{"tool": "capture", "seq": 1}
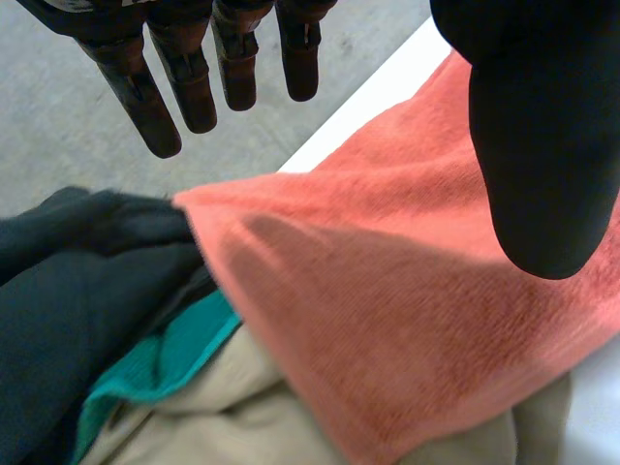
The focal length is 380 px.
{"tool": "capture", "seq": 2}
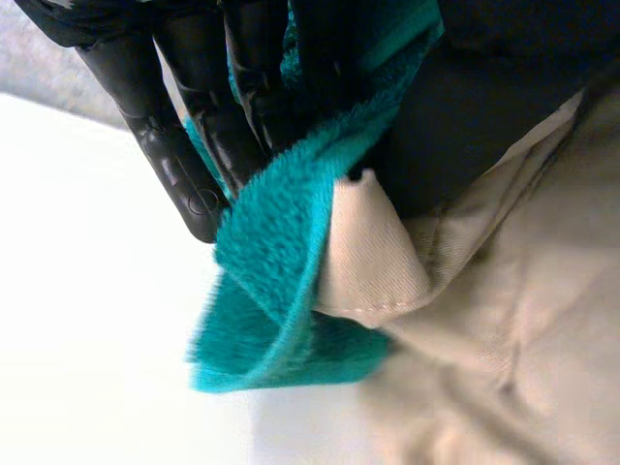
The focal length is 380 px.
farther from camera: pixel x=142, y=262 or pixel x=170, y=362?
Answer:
pixel x=142, y=262
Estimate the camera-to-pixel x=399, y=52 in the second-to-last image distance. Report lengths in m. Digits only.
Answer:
0.707
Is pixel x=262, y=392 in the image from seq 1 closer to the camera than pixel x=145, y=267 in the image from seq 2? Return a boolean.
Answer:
true
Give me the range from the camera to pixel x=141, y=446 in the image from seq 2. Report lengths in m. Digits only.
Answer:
0.320
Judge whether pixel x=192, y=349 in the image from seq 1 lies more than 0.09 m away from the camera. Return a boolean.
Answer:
true
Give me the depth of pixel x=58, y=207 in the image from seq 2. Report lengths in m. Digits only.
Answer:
0.442
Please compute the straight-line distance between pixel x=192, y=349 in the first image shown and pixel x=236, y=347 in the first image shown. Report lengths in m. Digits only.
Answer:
0.025
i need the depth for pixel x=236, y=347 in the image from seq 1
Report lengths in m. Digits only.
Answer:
0.188
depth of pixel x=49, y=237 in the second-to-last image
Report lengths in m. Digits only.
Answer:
0.200
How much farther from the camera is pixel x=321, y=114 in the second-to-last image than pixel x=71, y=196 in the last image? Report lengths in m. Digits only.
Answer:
0.238
